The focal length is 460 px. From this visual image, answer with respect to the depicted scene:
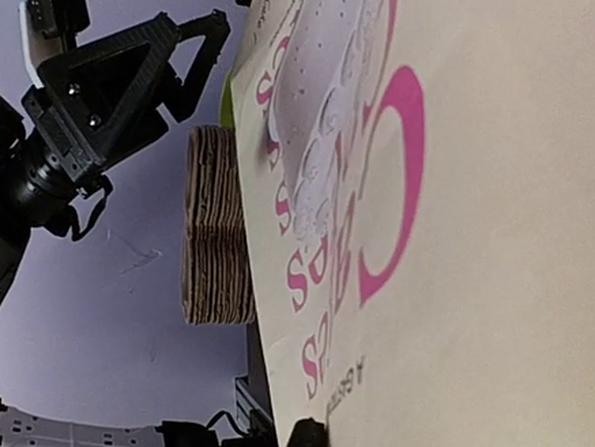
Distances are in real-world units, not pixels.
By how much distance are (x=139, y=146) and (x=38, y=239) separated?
19.91 inches

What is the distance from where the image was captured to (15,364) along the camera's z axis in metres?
0.628

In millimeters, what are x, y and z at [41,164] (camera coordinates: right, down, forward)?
(-172, -37, 276)

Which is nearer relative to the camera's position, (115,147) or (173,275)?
(115,147)

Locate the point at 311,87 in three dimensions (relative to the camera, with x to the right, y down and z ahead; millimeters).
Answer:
(5, -50, 166)

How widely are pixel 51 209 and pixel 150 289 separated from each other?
0.435 m

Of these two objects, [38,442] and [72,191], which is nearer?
[72,191]

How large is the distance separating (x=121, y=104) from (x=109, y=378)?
598 mm

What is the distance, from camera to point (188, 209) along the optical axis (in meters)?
0.488

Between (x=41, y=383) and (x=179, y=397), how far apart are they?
232mm

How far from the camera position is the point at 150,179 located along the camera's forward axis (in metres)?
0.721

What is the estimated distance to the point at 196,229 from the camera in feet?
1.518

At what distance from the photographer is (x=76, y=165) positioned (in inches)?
9.46

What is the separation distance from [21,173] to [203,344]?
51.4 cm

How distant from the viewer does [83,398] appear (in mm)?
667

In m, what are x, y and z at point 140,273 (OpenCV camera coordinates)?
(-0.251, 0.081, 0.712)

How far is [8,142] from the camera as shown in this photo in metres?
0.274

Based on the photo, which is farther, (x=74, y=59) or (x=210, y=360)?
(x=210, y=360)

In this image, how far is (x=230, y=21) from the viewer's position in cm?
77.6

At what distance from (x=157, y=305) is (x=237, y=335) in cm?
14.3

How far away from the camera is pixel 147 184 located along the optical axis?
0.719 meters

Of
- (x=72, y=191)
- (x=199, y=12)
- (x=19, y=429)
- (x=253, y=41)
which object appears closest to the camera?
(x=253, y=41)

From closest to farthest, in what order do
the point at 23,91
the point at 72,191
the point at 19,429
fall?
the point at 72,191
the point at 19,429
the point at 23,91
